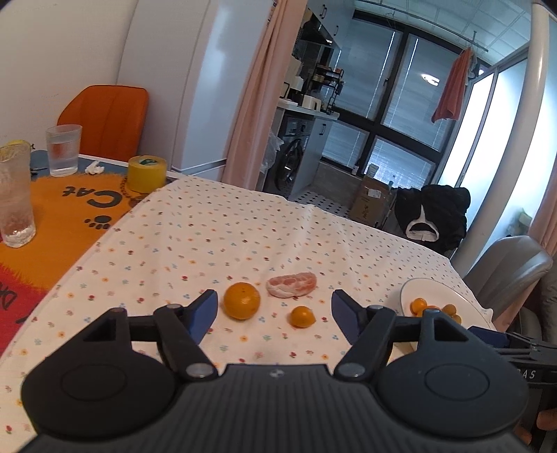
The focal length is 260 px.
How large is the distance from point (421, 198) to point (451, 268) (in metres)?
0.74

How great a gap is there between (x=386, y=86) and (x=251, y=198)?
2629mm

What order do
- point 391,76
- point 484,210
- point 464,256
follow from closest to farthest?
point 484,210, point 464,256, point 391,76

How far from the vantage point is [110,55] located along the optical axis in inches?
31.28

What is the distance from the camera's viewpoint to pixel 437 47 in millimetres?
1829

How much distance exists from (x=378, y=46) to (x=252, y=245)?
297.6 centimetres

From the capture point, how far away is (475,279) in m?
1.05

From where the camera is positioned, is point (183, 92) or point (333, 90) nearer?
point (183, 92)

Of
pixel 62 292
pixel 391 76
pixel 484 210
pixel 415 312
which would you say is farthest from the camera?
pixel 391 76

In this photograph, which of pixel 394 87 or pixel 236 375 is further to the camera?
pixel 394 87

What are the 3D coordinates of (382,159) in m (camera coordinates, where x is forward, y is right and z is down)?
(2.634, 1.172, -0.822)

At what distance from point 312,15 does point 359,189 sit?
67.14 inches

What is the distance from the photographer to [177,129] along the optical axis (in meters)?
0.87

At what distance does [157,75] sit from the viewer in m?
0.81

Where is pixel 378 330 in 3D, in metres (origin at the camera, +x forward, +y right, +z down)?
(0.079, 0.035, 0.033)

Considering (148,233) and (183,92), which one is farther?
(183,92)

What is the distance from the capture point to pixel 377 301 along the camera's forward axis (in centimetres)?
35.7

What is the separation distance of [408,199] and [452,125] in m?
1.78

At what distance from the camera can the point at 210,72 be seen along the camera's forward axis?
2.645 ft

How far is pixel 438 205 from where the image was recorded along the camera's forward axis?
1.12 meters

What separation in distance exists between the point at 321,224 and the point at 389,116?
2.52 meters

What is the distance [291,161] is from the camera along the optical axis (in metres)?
1.95

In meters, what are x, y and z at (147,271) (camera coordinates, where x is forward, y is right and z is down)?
(0.272, -0.149, 0.044)
